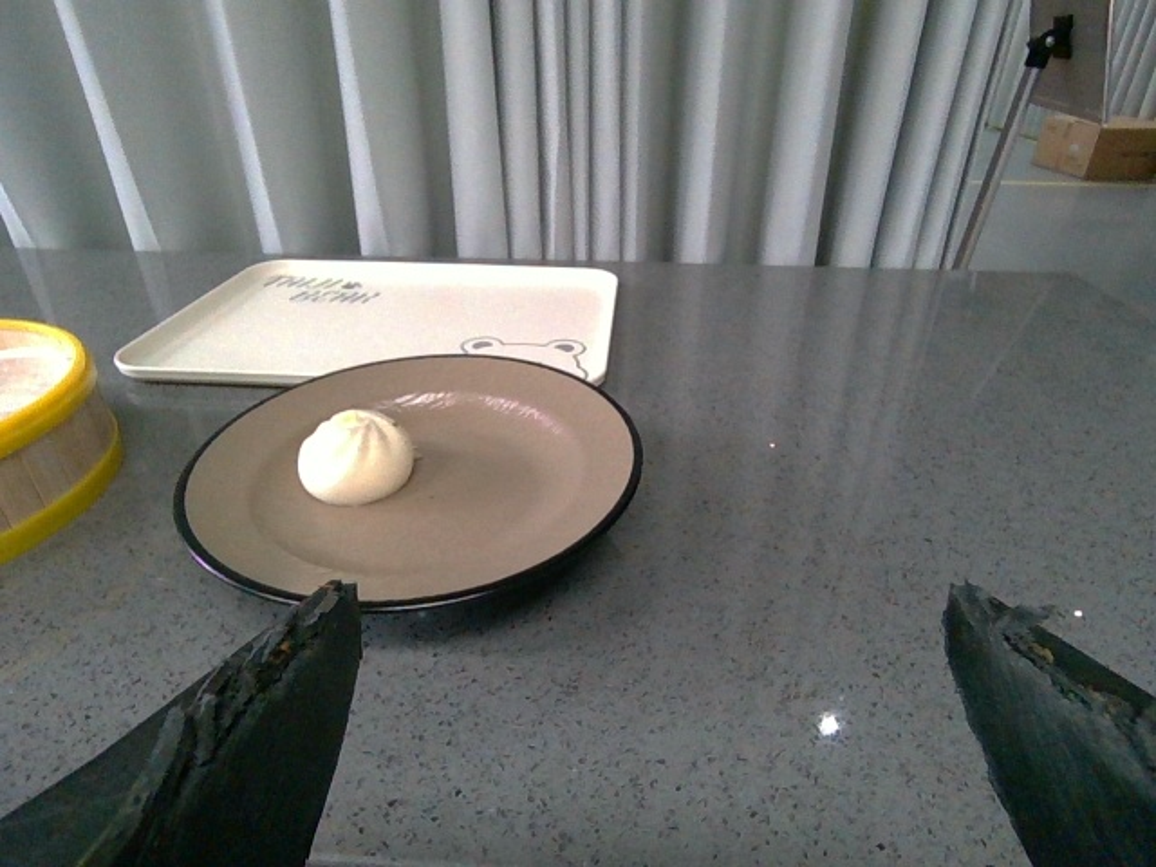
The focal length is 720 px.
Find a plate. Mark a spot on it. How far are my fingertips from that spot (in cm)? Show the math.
Where the fingertips would meet: pixel (635, 604), depth ≈ 10.0 cm
Plate: pixel (528, 468), depth ≈ 39.2 cm
Ahead = object depth − fingertip depth = 39.2 − 10.0 = 29.2 cm
Right of the fingertips ≈ -3.5 cm
Down from the fingertips ≈ -0.8 cm
Distance = √(ahead² + right² + down²) = √(29.2² + (-3.5)² + (-0.8)²) = 29.4 cm
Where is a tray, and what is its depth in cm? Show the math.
Pixel: (291, 320)
Edge pixels: (163, 322), (611, 322)
Size in the image = 611 − 163 = 448 px
True size ≈ 37.6 cm
Depth = focal length × true size / size in the image = 720 × 37.6 / 448 = 60.4 cm
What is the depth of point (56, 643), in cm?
31.4
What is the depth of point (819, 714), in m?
0.279
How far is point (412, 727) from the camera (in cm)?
27.5
